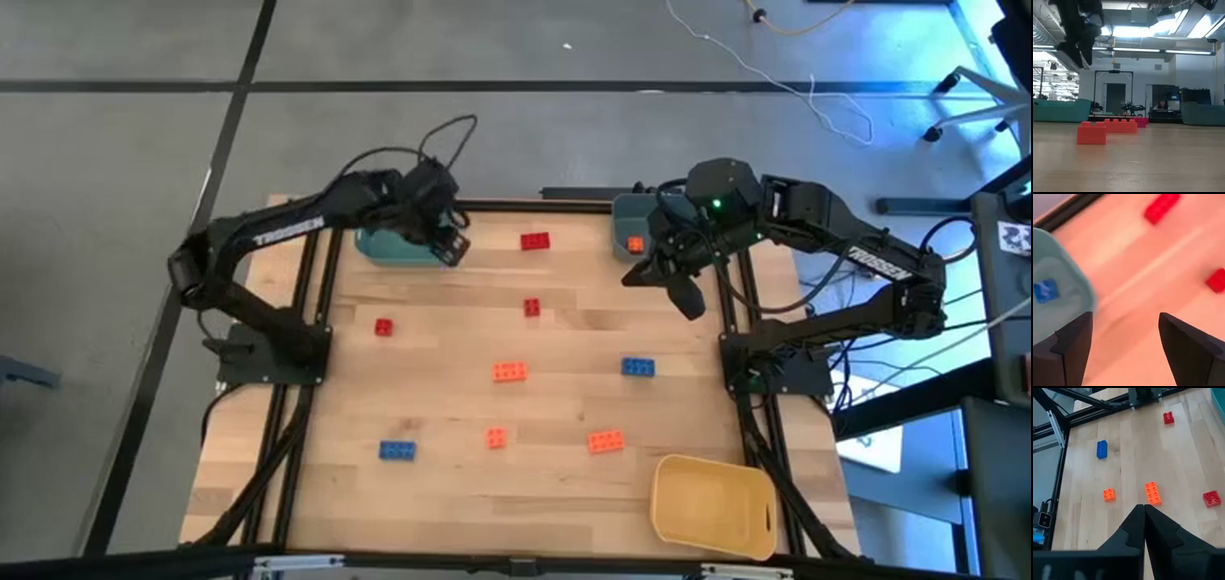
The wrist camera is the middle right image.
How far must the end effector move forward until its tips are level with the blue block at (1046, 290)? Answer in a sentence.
Moving straight along its axis, the tool tip reaches the level of the blue block at (1046, 290) after 15.7 centimetres.
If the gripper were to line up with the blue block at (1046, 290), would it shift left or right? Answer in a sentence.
Aligning the TCP with the blue block at (1046, 290) requires a shift to the left.
